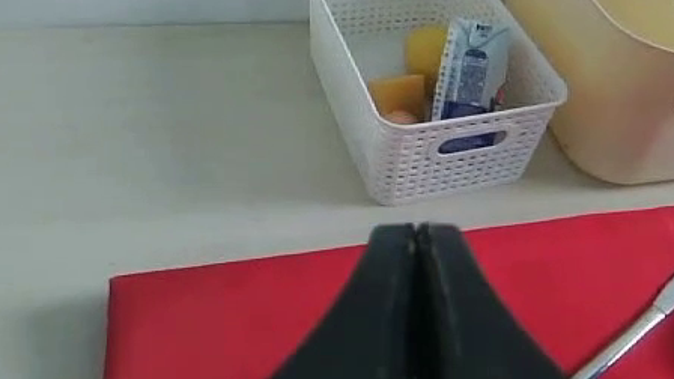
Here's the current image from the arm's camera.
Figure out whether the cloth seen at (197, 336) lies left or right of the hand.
left

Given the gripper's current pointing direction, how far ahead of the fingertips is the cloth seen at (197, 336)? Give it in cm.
24.2

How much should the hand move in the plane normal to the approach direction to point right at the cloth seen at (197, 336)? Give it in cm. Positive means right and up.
-12.4, -21.0

